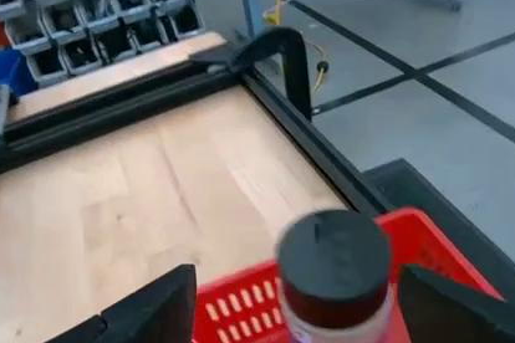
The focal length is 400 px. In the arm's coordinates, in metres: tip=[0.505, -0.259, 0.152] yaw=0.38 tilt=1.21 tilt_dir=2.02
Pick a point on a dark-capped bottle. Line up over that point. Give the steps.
Dark-capped bottle: pixel (336, 305)
Where the gripper would land: below the picture
Gap right in the picture ≈ 0.012 m
Gap up in the picture ≈ 0.014 m
Picture right, in the arm's axes = (cos(yaw), sin(yaw)) = (cos(0.38), sin(0.38)) = (0.929, 0.371)
Picture up, in the arm's axes = (-sin(yaw), cos(yaw)) = (-0.371, 0.929)
Move = gap right * picture right + gap up * picture up = 0.012 * (0.929, 0.371) + 0.014 * (-0.371, 0.929) = (0.006, 0.017) m
Target = tip + move = (0.505, -0.259) + (0.006, 0.017) = (0.511, -0.242) m
Length of the move = sqrt(0.006^2 + 0.017^2) = 0.018 m
Lined up to begin with (within 0.02 m)? 0.018 < 0.02, so yes
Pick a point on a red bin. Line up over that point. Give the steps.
Red bin: pixel (244, 301)
Where the gripper would land: below the picture
Gap right in the picture ≈ -0.036 m
Gap up in the picture ≈ 0.067 m
Picture right, in the arm's axes = (cos(yaw), sin(yaw)) = (cos(0.38), sin(0.38)) = (0.929, 0.371)
Picture up, in the arm's axes = (-sin(yaw), cos(yaw)) = (-0.371, 0.929)
Move = gap right * picture right + gap up * picture up = -0.036 * (0.929, 0.371) + 0.067 * (-0.371, 0.929) = (-0.058, 0.049) m
Target = tip + move = (0.505, -0.259) + (-0.058, 0.049) = (0.447, -0.210) m
Length of the move = sqrt((-0.058)^2 + 0.049^2) = 0.076 m
Lined up to begin with (within 0.02 m)? 0.076 >= 0.02, so no
